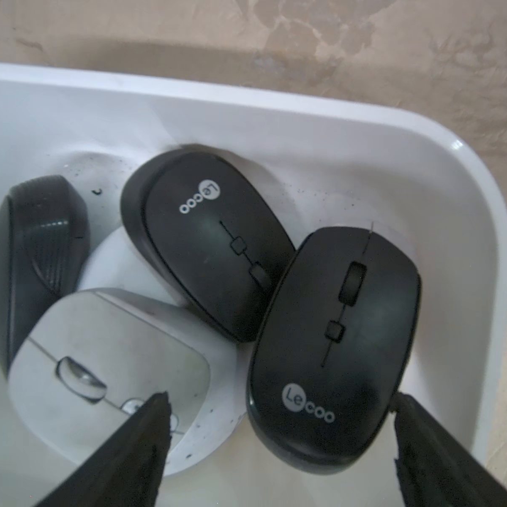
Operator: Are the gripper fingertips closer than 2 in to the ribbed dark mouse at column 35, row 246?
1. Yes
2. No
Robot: 2. No
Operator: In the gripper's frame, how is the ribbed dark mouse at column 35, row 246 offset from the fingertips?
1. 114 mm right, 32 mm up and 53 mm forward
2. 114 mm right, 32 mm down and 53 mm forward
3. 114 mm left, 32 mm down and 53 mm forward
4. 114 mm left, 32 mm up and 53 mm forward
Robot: 4. 114 mm left, 32 mm up and 53 mm forward
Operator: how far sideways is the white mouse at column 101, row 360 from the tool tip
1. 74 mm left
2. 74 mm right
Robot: 1. 74 mm left
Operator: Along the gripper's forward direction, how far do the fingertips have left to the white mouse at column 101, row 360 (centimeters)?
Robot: 2.1 cm
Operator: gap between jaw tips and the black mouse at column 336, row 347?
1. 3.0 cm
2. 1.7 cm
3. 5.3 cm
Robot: 1. 3.0 cm
